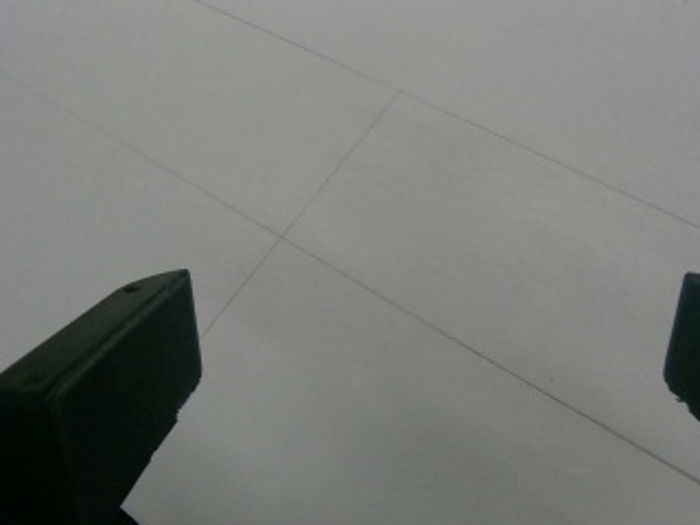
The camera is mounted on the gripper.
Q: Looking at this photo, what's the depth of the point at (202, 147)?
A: about 8.9 inches
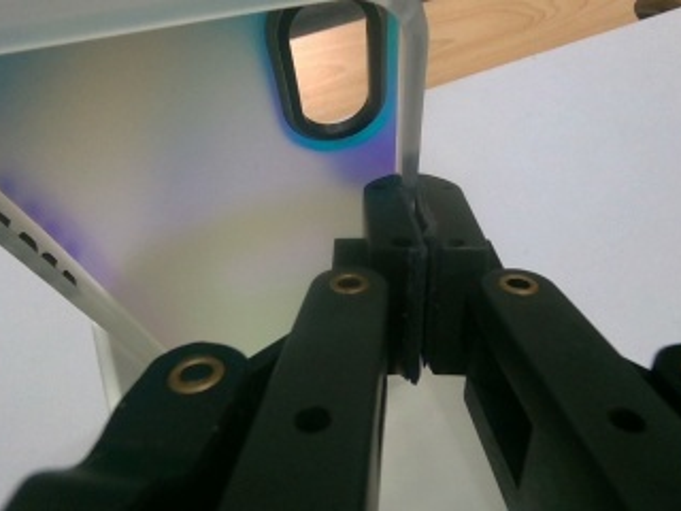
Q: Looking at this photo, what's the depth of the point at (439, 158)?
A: about 10.1 inches
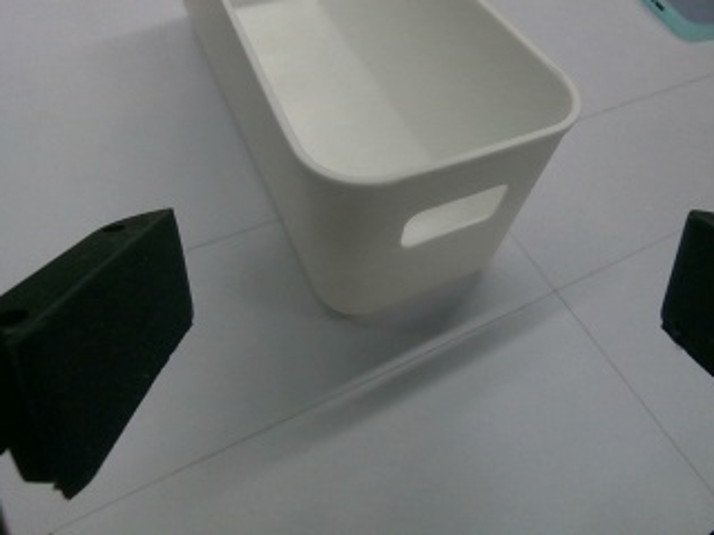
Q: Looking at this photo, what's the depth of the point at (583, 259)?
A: about 9.2 inches
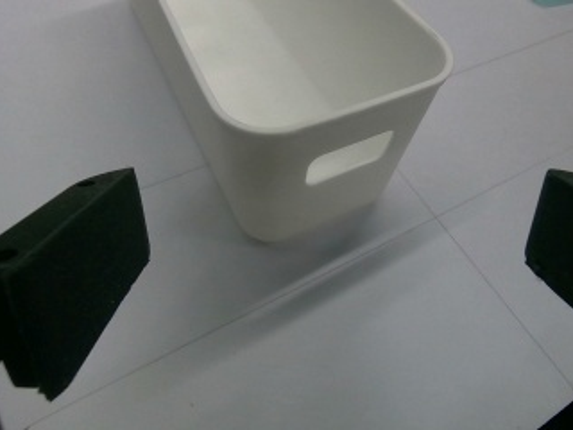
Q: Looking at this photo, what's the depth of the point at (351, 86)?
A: about 8.9 inches
